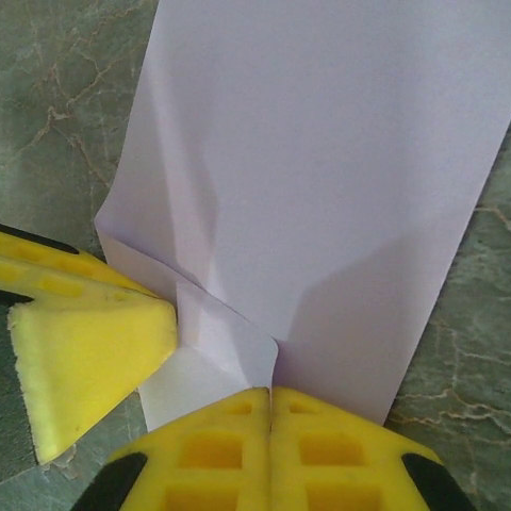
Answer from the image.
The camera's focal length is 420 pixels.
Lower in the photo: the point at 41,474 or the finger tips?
the point at 41,474
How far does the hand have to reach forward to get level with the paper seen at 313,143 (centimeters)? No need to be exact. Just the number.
2
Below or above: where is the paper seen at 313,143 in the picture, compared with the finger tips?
above
